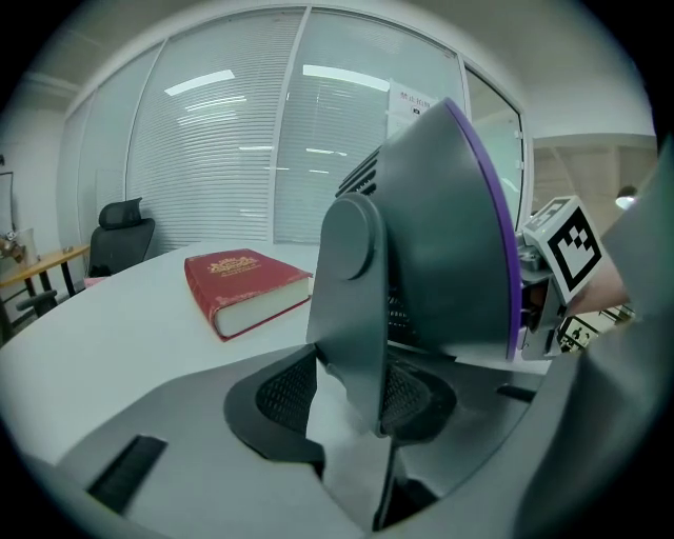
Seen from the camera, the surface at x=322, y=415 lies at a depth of 11.1 cm.
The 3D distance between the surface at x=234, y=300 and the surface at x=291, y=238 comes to 63.9 cm.
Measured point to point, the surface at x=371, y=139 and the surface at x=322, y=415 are 98.2 cm apart.
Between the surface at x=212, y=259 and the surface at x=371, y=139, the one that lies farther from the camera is the surface at x=371, y=139.
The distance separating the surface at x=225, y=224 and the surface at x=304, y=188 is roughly 43.7 cm.
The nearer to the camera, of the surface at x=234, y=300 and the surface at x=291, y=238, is the surface at x=234, y=300.
